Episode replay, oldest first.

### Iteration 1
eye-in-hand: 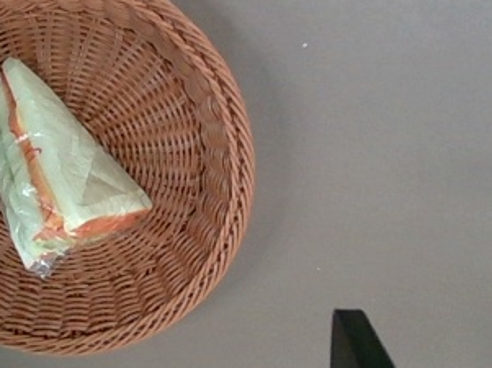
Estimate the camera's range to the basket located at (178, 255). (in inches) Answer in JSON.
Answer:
{"answer_in": 19.3}
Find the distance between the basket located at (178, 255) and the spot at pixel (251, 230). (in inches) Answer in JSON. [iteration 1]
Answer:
{"answer_in": 2.5}

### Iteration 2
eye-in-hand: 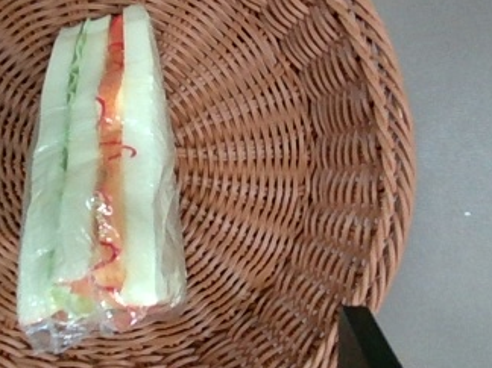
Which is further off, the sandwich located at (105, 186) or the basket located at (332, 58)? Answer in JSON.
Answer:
{"answer": "basket"}

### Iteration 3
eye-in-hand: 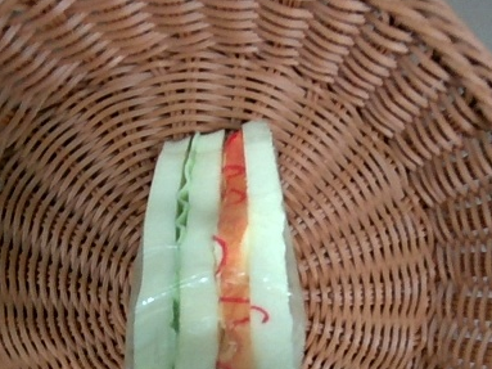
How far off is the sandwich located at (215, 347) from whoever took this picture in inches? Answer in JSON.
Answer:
{"answer_in": 5.5}
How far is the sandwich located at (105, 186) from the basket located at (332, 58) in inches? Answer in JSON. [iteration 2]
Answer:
{"answer_in": 5.0}

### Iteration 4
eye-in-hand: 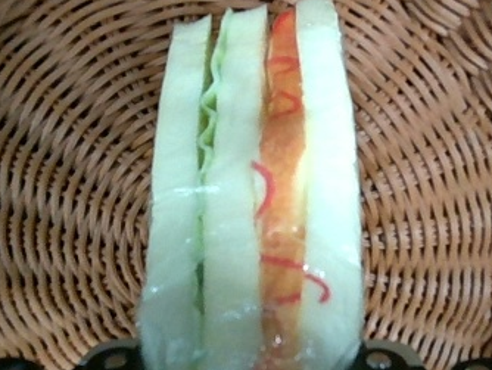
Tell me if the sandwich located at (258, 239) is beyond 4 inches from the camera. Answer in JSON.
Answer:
{"answer": true}
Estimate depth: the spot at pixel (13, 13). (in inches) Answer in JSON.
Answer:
{"answer_in": 8.0}
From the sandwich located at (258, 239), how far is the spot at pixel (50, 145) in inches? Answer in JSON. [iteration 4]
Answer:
{"answer_in": 4.4}
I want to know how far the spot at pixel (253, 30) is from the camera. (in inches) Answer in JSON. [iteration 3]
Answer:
{"answer_in": 8.4}
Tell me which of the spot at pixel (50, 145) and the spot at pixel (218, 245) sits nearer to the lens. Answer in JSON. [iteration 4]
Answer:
{"answer": "spot at pixel (218, 245)"}
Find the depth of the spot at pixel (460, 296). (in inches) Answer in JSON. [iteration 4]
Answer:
{"answer_in": 8.4}
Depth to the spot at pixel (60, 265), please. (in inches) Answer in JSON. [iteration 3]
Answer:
{"answer_in": 8.9}
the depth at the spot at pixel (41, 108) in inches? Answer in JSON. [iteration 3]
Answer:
{"answer_in": 8.8}
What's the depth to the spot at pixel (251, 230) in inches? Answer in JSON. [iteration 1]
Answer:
{"answer_in": 20.3}
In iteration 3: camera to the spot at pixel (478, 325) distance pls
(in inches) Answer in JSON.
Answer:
{"answer_in": 8.3}
